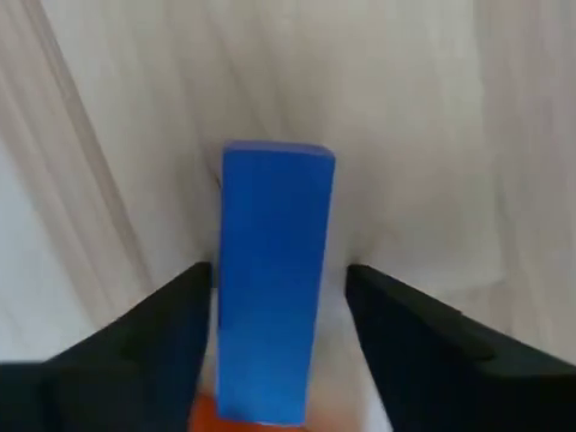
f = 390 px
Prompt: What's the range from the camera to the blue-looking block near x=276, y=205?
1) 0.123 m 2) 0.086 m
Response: 2

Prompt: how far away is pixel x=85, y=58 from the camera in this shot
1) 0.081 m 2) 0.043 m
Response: 1

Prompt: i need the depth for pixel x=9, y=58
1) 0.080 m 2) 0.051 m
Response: 1

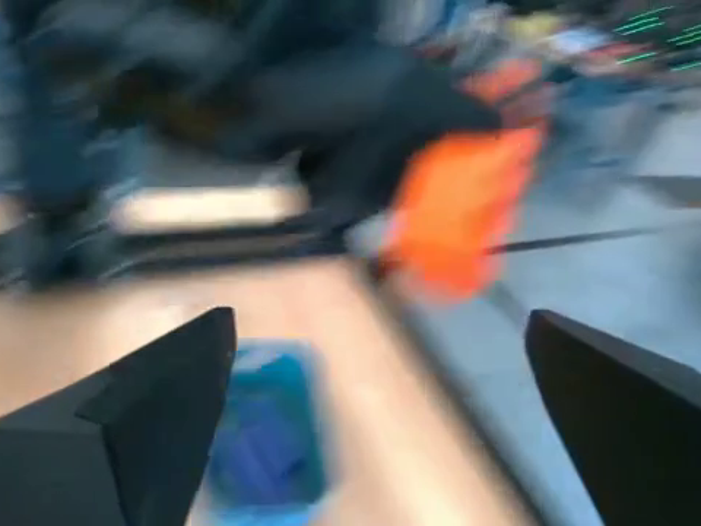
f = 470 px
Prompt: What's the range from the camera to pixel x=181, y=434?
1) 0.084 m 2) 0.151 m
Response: 1

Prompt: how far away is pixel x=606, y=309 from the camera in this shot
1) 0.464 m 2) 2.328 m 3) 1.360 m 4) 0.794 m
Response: 2

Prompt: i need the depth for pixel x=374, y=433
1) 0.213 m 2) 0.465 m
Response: 2

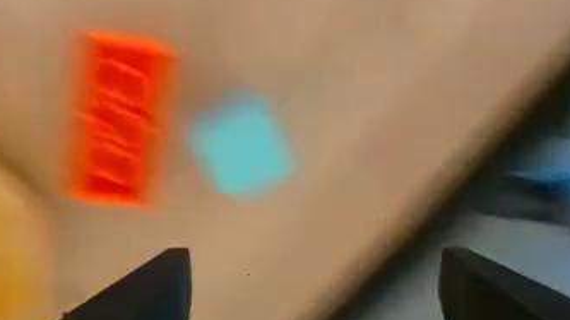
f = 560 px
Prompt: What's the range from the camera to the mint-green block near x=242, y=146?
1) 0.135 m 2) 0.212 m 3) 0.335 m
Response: 2

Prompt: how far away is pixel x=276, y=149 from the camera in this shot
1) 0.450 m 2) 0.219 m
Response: 2

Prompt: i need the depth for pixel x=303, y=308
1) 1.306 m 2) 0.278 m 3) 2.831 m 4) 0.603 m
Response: 2

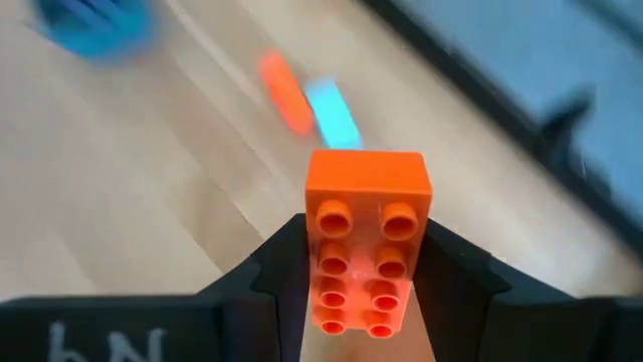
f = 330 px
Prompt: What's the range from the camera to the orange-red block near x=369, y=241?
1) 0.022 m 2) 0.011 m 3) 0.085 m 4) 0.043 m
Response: 3

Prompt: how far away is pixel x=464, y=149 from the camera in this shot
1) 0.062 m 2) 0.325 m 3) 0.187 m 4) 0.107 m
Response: 2

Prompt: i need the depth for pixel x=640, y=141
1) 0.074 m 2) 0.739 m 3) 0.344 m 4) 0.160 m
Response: 3

